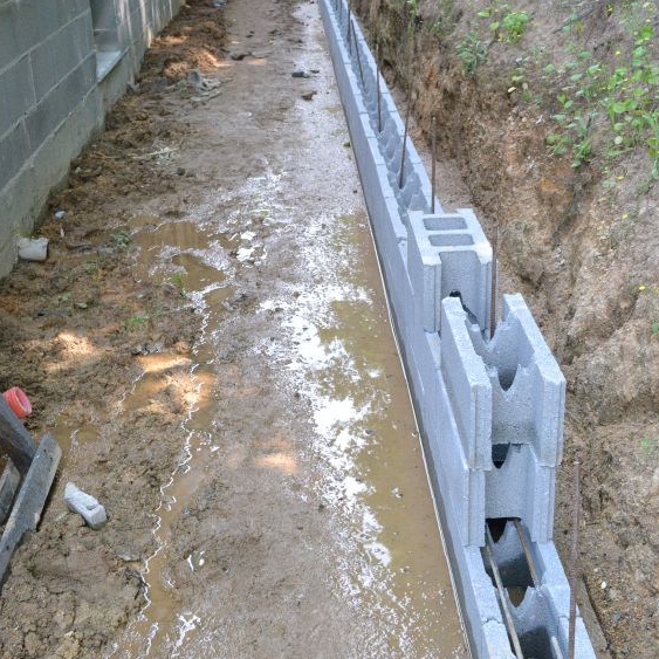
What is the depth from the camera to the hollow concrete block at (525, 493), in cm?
327.3
